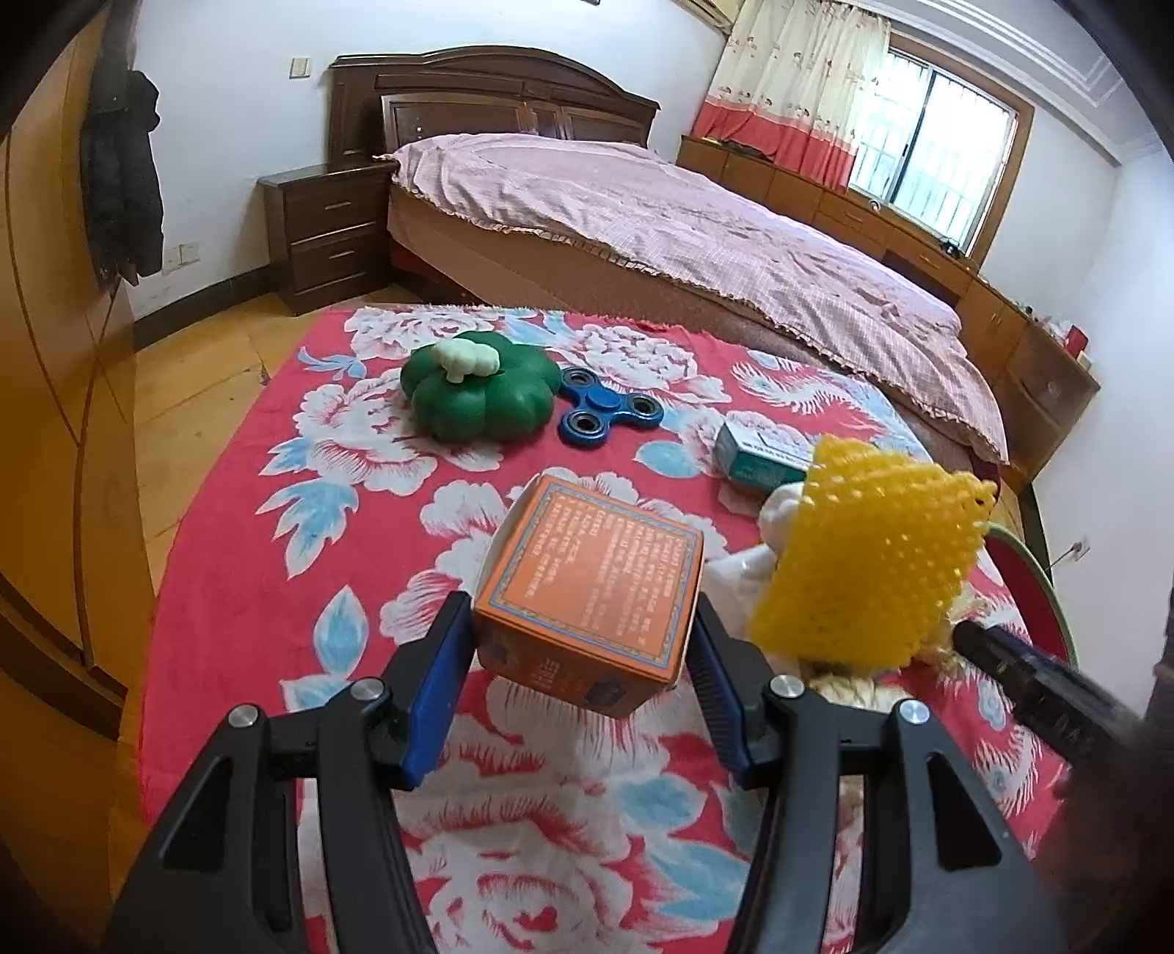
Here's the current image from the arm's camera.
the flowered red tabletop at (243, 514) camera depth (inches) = 7.0
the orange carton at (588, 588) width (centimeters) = 4.9
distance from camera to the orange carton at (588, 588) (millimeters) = 98
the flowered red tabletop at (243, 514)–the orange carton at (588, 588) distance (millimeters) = 187
